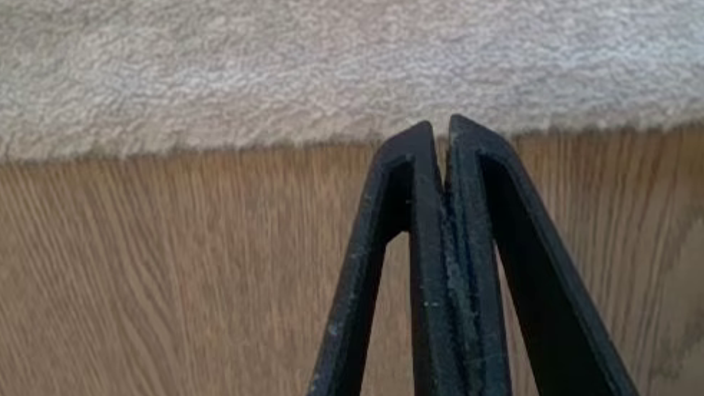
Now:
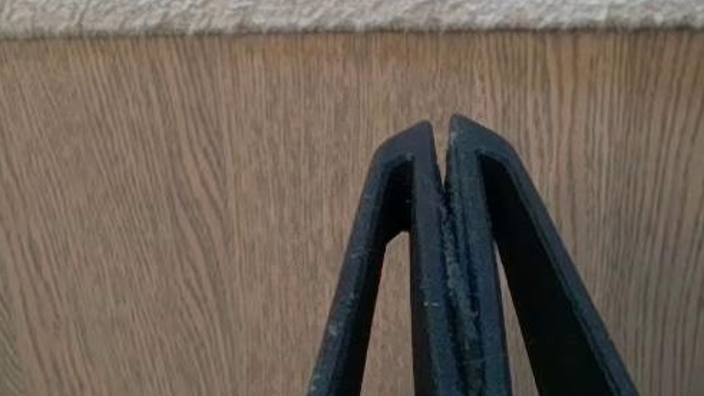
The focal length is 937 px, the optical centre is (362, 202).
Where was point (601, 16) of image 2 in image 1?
[544, 124]
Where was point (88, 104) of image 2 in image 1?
[21, 227]
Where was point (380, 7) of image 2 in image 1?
[319, 125]
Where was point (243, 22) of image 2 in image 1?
[177, 144]
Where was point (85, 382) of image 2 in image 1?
out of view
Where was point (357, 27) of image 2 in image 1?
[296, 144]
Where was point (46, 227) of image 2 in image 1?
out of view
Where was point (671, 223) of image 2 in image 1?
[621, 303]
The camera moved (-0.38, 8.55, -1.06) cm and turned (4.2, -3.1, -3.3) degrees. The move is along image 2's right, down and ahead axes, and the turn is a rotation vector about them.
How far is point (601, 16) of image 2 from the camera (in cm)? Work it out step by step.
Match in image 1: (544, 124)
Lens distortion: small
Without the rotation = (544, 124) rotated by (-4.2, 3.1, 3.3) degrees = (599, 204)
Disparity in y = 204 - 16 = 188 px
Pixels from centre = 204 - 202 = 2 px
Depth = (focal length × move down - pixels from centre × move ahead) / disparity = (937 × 8.55 - 2 × (-1.06)) / 188 = (8011.35 - (-2.12)) / 188 = 8013.47 / 188 = 42.6 cm
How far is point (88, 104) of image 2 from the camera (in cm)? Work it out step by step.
Match in image 1: (21, 227)
Lens distortion: small
Without the rotation = (21, 227) rotated by (-4.2, 3.1, 3.3) degrees = (73, 277)
Disparity in y = 277 - 104 = 173 px
Pixels from centre = 277 - 202 = 75 px
Depth = (focal length × move down - pixels from centre × move ahead) / disparity = (937 × 8.55 - 75 × (-1.06)) / 173 = (8011.35 - (-79.5)) / 173 = 8090.85 / 173 = 46.8 cm
